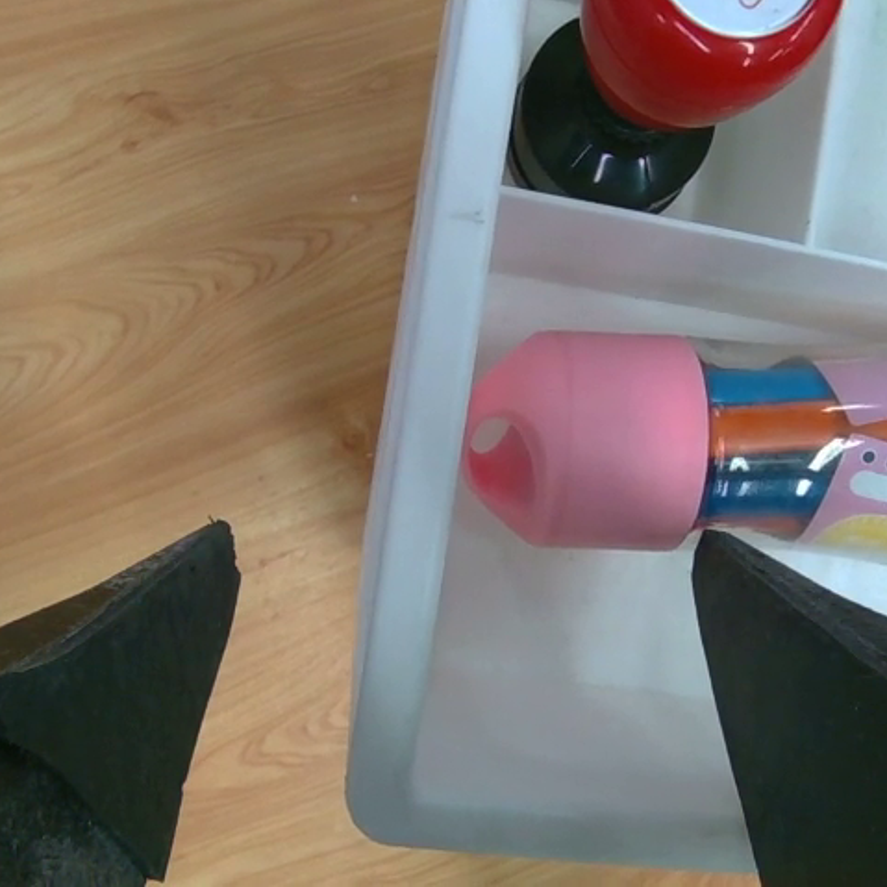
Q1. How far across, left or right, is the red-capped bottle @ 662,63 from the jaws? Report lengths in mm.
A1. 35 mm right

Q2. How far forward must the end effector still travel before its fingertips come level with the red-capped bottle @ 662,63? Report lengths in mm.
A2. about 61 mm

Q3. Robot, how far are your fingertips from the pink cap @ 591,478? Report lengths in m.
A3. about 0.026 m

